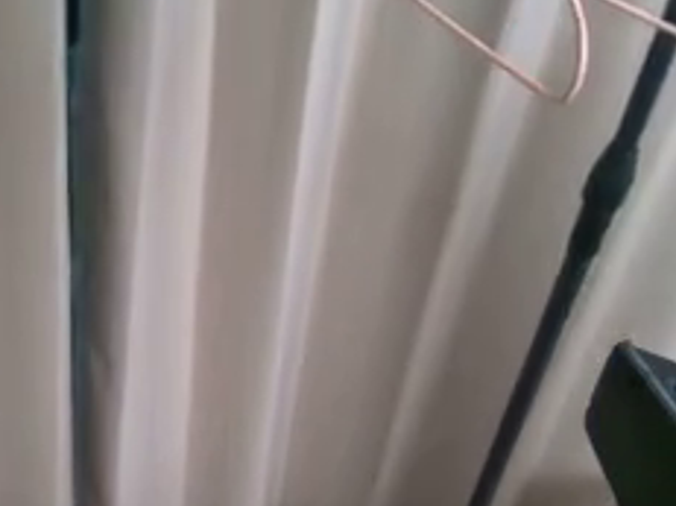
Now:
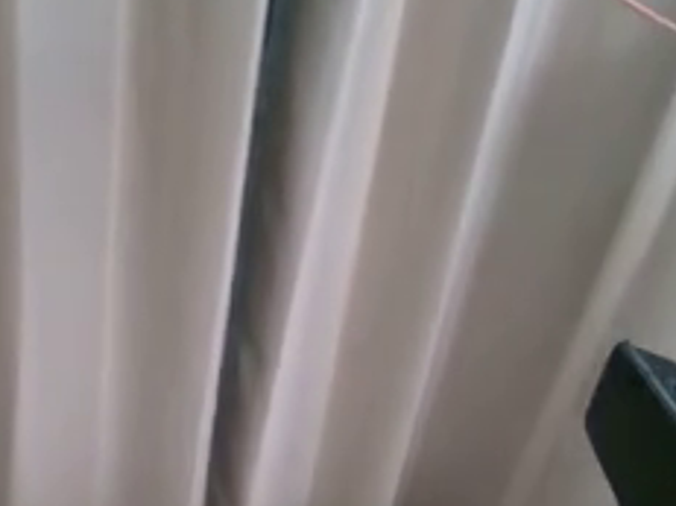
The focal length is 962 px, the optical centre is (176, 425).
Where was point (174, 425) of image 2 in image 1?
[31, 436]
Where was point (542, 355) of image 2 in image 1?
[395, 339]
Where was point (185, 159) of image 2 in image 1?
[6, 166]
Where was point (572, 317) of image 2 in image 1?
[418, 300]
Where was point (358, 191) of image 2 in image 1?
[189, 188]
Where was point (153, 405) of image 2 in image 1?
[8, 416]
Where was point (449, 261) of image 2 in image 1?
[287, 253]
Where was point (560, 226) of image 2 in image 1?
[397, 211]
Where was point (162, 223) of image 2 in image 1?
out of view
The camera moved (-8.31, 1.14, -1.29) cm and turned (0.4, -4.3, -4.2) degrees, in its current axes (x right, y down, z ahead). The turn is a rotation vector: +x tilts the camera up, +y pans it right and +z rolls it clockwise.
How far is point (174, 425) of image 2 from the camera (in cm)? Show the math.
In image 1: (31, 436)
Lens distortion: small
With the camera's turn undone = (31, 436) rotated by (-0.4, 4.3, 4.2) degrees = (103, 435)
Shift in x = 103 − 174 = -71 px
Pixels from centre = 103 − 176 = -73 px
Depth = (focal length × move right − pixels from centre × move ahead) / shift = (962 × (-8.31) − (-73) × (-1.29)) / (-71) = (-7994.22 − 94.17) / (-71) = -8088.39 / (-71) = 113.9 cm
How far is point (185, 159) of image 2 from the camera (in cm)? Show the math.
In image 1: (6, 166)
Lens distortion: small
With the camera's turn undone = (6, 166) rotated by (-0.4, 4.3, 4.2) degrees = (99, 167)
Shift in x = 99 − 185 = -86 px
Pixels from centre = 99 − 176 = -77 px
Depth = (focal length × move right − pixels from centre × move ahead) / shift = (962 × (-8.31) − (-77) × (-1.29)) / (-86) = (-7994.22 − 99.33) / (-86) = -8093.55 / (-86) = 94.1 cm
